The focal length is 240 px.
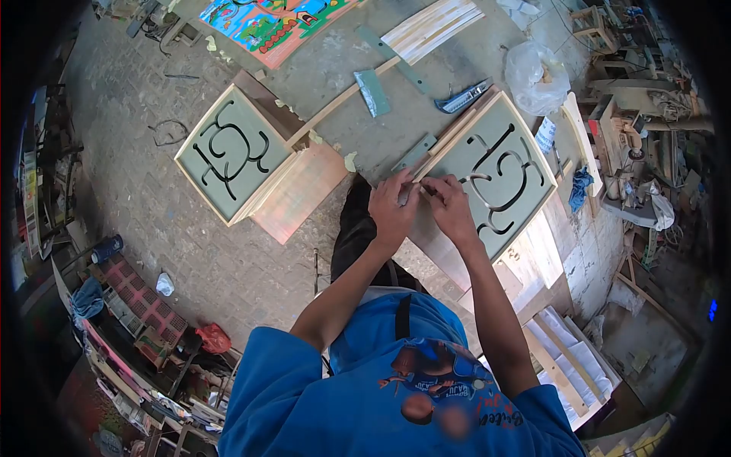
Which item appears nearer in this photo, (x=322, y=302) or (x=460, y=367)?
(x=460, y=367)

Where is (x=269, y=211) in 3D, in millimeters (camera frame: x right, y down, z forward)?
(-370, -58, 799)

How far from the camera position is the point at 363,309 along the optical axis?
412mm

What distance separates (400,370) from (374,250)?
209mm

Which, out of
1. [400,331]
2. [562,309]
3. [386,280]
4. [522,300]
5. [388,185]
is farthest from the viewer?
[562,309]

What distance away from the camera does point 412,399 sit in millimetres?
196

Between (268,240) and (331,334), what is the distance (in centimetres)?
101.2

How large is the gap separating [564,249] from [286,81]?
2.899 feet

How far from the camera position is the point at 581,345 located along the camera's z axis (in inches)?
47.28

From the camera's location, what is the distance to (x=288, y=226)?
0.83 meters

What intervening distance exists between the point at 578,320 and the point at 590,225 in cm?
115.1

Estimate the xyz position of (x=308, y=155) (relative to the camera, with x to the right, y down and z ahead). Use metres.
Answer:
(-0.214, -0.249, 0.767)

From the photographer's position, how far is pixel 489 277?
341mm

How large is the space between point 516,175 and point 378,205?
1.114 ft

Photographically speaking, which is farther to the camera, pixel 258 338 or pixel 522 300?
pixel 522 300

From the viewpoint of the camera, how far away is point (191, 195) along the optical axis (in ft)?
3.47

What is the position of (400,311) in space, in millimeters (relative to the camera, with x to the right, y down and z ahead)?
(51, 144, 386)

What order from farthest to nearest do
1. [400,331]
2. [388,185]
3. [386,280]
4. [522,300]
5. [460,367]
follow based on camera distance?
[522,300] → [386,280] → [388,185] → [400,331] → [460,367]

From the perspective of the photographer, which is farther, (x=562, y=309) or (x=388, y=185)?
(x=562, y=309)

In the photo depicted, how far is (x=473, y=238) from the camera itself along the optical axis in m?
0.36

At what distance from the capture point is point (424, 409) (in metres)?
0.18

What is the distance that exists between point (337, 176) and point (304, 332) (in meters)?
0.59

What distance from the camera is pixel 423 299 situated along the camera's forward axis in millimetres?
484
